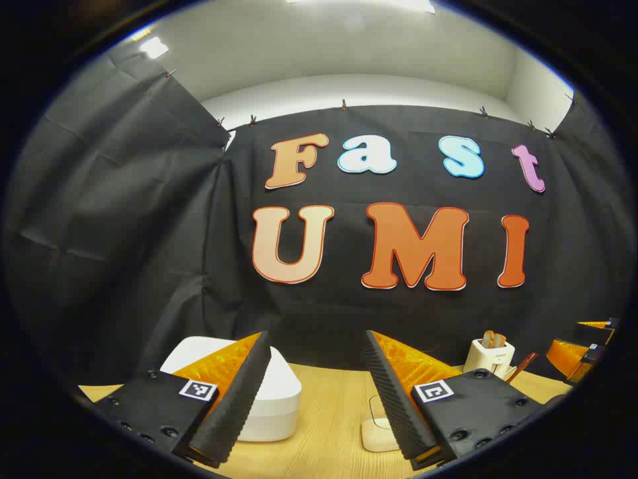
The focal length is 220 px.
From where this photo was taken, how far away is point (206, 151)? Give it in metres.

1.013m

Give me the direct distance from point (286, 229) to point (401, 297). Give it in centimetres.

50.3cm

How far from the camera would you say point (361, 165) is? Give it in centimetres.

78.7cm

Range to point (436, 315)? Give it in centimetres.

59.4cm

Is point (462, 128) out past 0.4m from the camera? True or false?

True

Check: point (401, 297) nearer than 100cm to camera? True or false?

True

